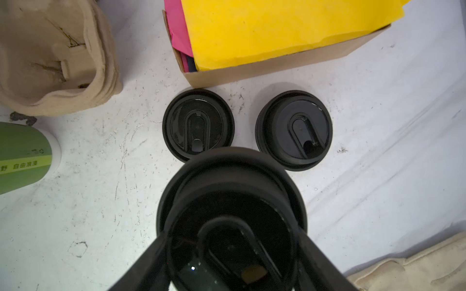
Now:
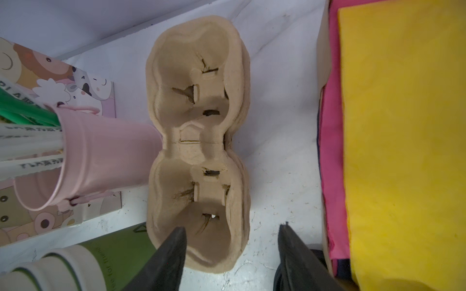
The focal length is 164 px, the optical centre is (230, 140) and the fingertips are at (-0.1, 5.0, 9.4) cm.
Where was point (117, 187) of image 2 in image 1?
out of view
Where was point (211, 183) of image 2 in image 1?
[80, 54]
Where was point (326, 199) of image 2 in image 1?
[166, 11]
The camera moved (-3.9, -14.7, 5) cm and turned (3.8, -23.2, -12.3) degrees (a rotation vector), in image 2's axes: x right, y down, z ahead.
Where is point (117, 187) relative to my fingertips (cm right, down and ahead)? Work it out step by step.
Match in image 1: out of view, so can't triangulate
Estimated depth: about 18.8 cm
Right of the camera: about -12.9 cm
Down from the camera: about 5.0 cm
Offset = (right, down, depth) - fingertips = (-12.9, 5.0, 18.8) - (-0.1, 5.0, 9.4) = (-12.8, 0.0, 9.4) cm
Would the fingertips close on that exact spot? no
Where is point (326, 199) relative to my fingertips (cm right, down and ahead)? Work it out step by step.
Match in image 1: (166, 11)
Lens distortion: small, but non-square pixels can throw off triangulation
Estimated depth: about 12.1 cm
Right of the camera: about 7.1 cm
Down from the camera: about 4.1 cm
Offset = (right, down, depth) - fingertips = (7.1, 4.1, 12.1) - (-0.1, 5.0, 9.4) = (7.2, -0.9, 2.7) cm
Would the fingertips close on that exact spot? no
